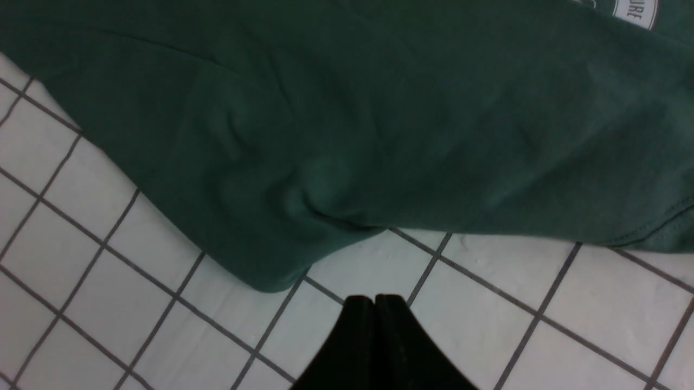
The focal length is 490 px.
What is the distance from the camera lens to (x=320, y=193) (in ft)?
0.76

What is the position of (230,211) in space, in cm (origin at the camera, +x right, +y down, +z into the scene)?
(-6.2, 0.4, 24.1)

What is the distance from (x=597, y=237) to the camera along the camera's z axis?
0.21m

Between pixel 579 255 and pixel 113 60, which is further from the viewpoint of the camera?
pixel 113 60

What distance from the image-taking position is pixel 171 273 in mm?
243

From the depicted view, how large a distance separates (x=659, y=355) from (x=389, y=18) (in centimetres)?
19.5

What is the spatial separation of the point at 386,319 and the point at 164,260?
0.18 m

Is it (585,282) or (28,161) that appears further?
(28,161)

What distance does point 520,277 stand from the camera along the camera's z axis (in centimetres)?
21.8

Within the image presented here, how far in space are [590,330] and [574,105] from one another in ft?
0.33

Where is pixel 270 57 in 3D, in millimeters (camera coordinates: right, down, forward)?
(-44, -75, 252)

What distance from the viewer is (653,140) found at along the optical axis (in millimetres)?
219

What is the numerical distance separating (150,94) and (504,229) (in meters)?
0.19

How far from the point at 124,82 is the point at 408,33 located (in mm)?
150

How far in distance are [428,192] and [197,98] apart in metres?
0.13

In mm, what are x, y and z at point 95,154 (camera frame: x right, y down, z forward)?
(-138, -26, 261)

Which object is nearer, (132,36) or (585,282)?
(585,282)

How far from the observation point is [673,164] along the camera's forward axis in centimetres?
21.5

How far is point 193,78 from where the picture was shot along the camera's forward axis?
256 mm

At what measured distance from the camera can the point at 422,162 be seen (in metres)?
0.23

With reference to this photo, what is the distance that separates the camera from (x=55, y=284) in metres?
0.25
